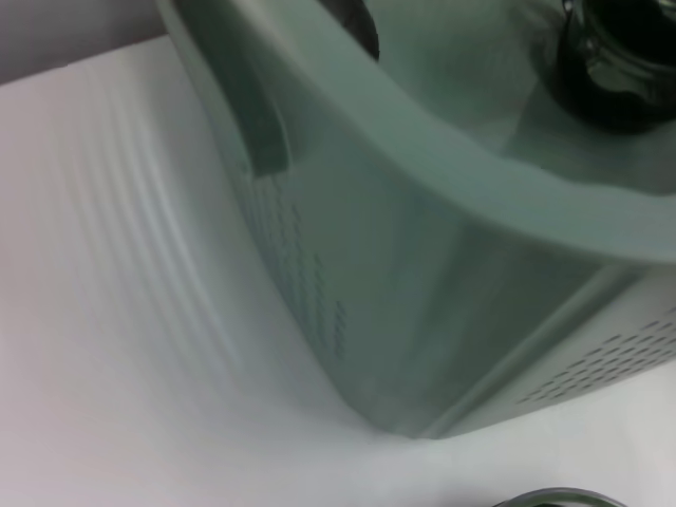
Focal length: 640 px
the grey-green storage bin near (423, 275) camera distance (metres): 0.113
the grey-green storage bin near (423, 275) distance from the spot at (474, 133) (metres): 0.217
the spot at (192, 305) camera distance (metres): 0.268
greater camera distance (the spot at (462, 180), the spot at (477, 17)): spot at (477, 17)
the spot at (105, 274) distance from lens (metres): 0.271
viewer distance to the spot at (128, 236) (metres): 0.280
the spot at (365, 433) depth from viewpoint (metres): 0.249
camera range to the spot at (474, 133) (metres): 0.314
